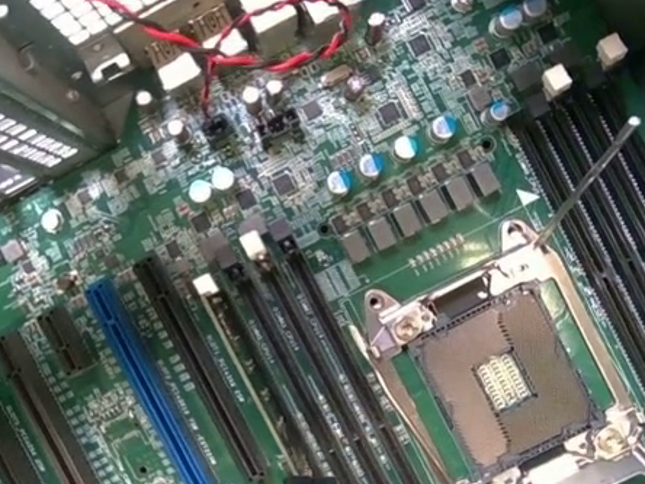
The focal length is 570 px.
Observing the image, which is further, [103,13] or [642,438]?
[642,438]

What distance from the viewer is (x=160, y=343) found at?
0.690 ft

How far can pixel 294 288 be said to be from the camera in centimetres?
21.3

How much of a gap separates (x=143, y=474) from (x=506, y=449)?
0.137m

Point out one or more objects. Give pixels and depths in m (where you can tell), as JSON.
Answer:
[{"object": "pale narrow strip", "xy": [237, 366], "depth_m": 0.207}, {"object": "thin metal lever", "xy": [584, 185]}, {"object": "open processor socket", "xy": [503, 388], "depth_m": 0.216}]

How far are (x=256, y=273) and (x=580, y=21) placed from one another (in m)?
0.150

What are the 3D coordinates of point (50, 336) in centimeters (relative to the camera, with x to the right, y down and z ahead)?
(-9.9, 3.4, 19.8)

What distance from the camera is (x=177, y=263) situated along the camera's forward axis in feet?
0.687

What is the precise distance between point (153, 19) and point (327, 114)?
70mm

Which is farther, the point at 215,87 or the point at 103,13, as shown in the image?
the point at 215,87

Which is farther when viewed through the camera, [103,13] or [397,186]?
[397,186]

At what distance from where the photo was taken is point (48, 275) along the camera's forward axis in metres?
0.209

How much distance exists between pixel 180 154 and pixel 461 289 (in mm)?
116

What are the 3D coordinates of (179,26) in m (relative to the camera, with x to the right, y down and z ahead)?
(-0.049, -0.074, 0.197)

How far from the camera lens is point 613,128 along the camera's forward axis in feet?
0.711

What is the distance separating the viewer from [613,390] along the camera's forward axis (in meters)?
0.217

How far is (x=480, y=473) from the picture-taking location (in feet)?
0.695

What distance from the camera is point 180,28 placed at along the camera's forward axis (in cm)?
19.8
